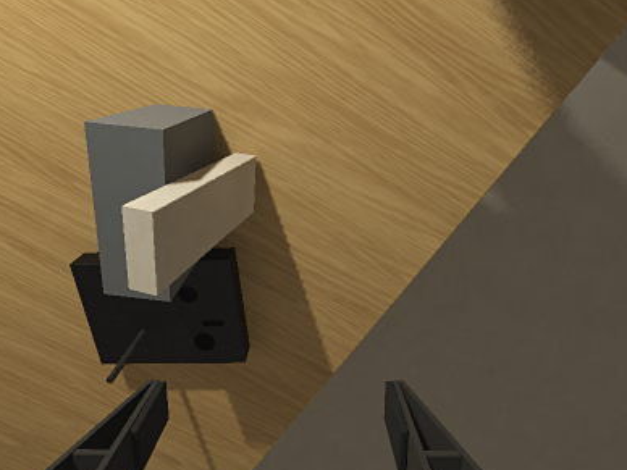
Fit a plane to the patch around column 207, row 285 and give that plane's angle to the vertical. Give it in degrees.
90 deg
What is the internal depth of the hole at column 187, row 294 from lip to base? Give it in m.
0.012 m
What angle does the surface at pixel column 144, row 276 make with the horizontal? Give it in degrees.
11 deg
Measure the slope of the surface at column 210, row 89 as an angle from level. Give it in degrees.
0 deg
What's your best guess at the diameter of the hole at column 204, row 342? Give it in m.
0.021 m
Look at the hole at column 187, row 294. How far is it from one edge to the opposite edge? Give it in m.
0.018 m
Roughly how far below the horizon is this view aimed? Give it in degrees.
65 deg
